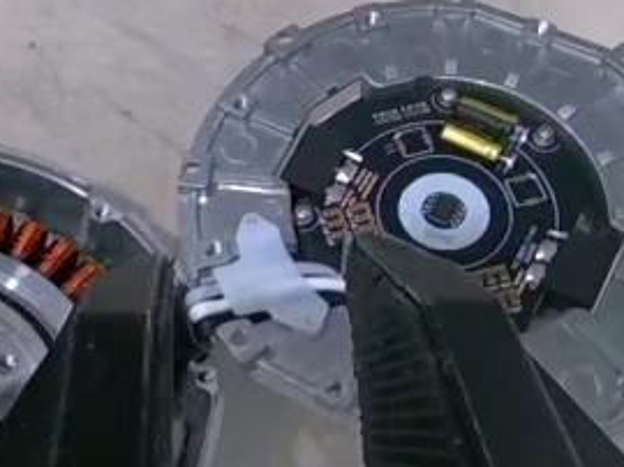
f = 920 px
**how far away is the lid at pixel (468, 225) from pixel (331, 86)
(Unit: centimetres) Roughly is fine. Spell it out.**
Four centimetres.

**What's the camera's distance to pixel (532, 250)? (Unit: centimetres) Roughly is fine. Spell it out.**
Sixteen centimetres.

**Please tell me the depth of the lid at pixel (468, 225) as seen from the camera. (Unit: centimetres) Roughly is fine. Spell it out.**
Sixteen centimetres.

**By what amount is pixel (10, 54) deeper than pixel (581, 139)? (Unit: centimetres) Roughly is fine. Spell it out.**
Three centimetres.

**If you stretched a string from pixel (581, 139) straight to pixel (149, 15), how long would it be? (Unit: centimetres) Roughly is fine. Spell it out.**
Ten centimetres.

